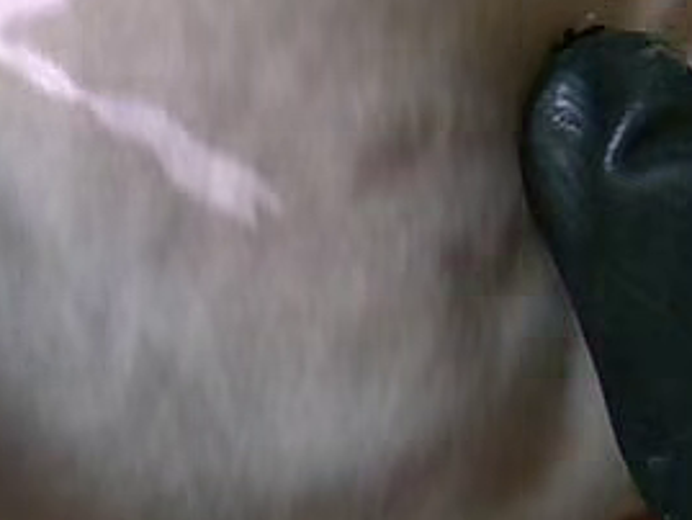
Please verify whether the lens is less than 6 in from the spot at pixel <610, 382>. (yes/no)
yes

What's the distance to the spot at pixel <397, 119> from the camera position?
3.4 in

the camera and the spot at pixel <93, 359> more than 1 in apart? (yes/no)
yes

